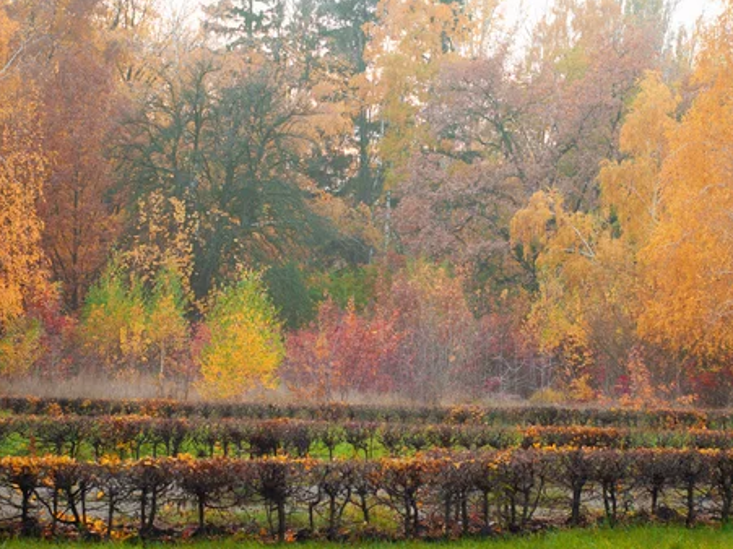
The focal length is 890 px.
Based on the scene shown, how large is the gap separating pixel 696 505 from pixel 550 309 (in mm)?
15317

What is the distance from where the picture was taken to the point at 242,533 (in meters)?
8.18

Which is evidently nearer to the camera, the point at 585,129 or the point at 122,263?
the point at 122,263

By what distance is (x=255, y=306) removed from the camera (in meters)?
19.8

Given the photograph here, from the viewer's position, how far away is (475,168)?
111 ft

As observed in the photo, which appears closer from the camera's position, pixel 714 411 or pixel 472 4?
pixel 714 411

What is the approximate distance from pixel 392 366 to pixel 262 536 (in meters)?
14.6

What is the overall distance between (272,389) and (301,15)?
89.7 feet

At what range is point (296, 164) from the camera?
36411mm

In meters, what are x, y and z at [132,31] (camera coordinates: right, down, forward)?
(-9.87, -10.24, 37.27)

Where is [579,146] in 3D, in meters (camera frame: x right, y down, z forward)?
(8.07, -4.84, 33.48)

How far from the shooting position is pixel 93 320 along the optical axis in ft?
73.9

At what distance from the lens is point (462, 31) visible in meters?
39.3

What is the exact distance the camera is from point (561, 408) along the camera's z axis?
1685 centimetres

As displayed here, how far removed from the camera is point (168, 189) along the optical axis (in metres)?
31.8

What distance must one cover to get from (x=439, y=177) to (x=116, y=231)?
12.2 metres

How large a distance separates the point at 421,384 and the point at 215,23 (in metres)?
25.5

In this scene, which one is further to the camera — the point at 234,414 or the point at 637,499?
the point at 234,414

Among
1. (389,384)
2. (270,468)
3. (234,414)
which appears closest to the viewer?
(270,468)

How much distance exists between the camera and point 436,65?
125 ft

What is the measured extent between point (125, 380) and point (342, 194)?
21155 millimetres

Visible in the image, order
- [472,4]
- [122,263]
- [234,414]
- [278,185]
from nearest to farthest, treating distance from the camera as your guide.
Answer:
[234,414], [122,263], [278,185], [472,4]

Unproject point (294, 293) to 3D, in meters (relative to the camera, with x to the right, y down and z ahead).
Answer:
(-2.57, 0.67, 31.85)
